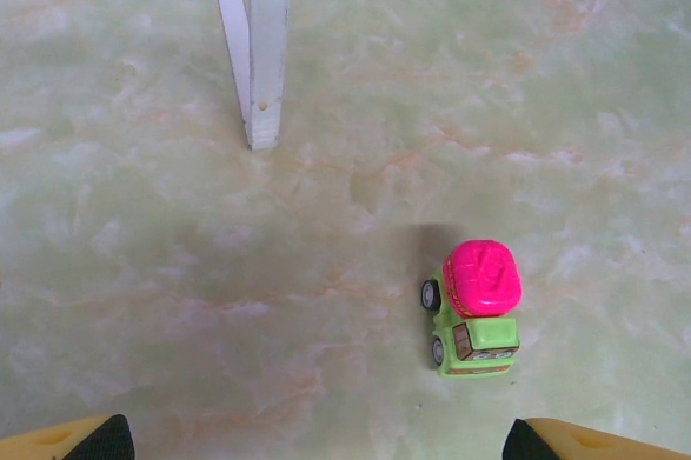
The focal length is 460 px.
the blocky plastic toy truck at (477, 308) left/right from fingers: right: 5.7 centimeters
approach-axis distance from the jaw tips to the blocky plastic toy truck at (477, 308): 7.2 centimeters
